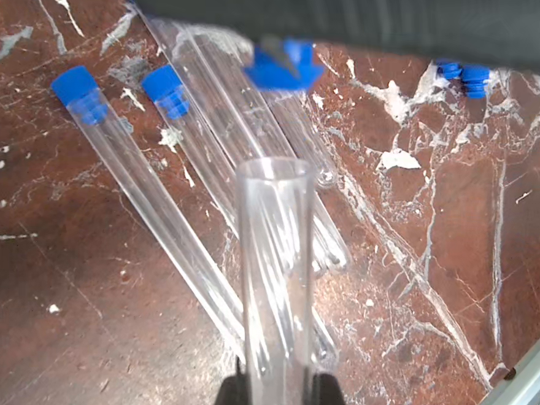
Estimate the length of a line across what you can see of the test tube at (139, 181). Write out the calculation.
Actual size ≈ 13.3 cm
Opposite edges: (65, 72), (242, 330)
Apparent size = √((242 - 65)² + (330 - 72)²) = 313 px
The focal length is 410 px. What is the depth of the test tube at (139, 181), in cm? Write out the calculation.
Distance from the camera = focal length · actual size / apparent size = 410 · 13.3 / 313 = 17.4 cm
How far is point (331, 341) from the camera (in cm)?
21.9
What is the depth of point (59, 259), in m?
0.172
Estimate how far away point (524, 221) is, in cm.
28.3
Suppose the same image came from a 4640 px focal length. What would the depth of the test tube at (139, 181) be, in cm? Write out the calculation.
Distance from the camera = focal length · actual size / apparent size = 4640 · 13.3 / 313 = 197.2 cm
